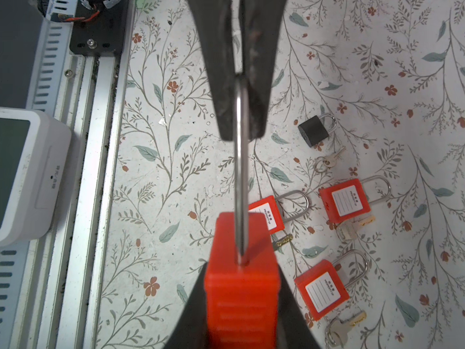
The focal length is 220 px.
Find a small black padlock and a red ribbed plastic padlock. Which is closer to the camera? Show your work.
Small black padlock: pixel (314, 130), depth ~ 29.0 cm
Red ribbed plastic padlock: pixel (241, 288), depth ~ 6.1 cm
Comparison: 6.1 < 29.0
Closer to the camera: red ribbed plastic padlock
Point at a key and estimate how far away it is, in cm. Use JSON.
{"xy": [338, 331], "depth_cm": 24.9}
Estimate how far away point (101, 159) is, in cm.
28.8
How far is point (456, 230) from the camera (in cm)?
27.8
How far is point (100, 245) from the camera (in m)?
0.264
